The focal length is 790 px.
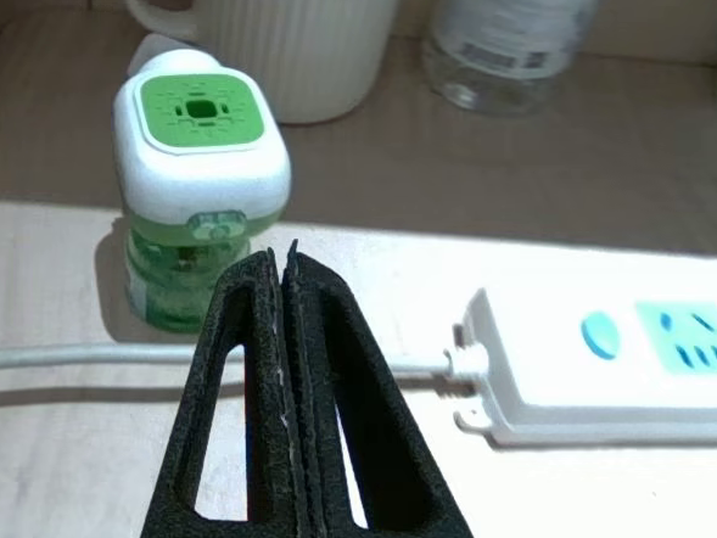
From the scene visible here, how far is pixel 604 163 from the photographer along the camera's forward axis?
402mm

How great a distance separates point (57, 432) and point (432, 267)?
6.42 inches

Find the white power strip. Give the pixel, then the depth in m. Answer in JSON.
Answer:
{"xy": [709, 371], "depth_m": 0.277}

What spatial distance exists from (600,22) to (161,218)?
321 mm

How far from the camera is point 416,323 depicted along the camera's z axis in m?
0.308

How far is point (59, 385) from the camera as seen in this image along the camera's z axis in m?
0.253

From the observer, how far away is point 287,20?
1.103ft

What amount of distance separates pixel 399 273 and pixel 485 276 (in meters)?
0.035

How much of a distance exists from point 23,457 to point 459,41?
0.275m

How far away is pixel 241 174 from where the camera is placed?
9.01 inches

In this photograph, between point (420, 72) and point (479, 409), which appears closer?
point (479, 409)

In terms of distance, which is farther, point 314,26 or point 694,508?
point 314,26

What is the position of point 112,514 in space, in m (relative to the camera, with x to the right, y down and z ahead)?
(-0.073, 0.073, 0.224)

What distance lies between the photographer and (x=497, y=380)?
10.80 inches

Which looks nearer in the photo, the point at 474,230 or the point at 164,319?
the point at 164,319

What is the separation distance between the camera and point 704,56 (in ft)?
1.593

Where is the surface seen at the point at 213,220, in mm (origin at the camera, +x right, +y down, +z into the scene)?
(-43, -14, 231)

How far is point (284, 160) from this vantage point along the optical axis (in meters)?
0.239
